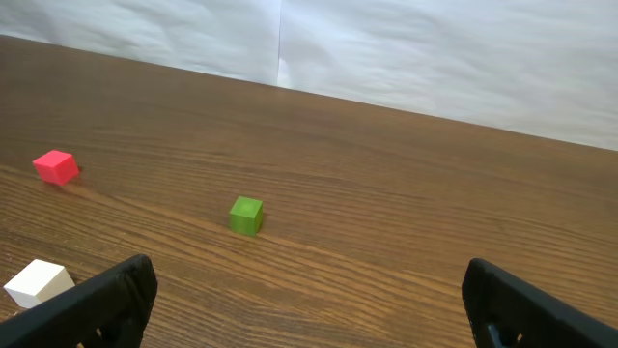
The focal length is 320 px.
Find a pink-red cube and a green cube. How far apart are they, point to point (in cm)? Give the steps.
Pink-red cube: pixel (55, 166), depth: about 34.8 cm
Green cube: pixel (246, 215), depth: about 31.8 cm
Difference across the image: about 22.4 cm
Depth difference = 34.8 - 31.8 = 3.0 cm
Total distance = sqrt(difference across the image^2 + depth difference^2) = sqrt(22.4^2 + 3.0^2) = 22.6 cm
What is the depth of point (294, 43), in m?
0.596
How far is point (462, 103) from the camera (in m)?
0.585
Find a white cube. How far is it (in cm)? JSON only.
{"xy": [39, 282], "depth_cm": 23.2}
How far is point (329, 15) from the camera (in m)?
0.553
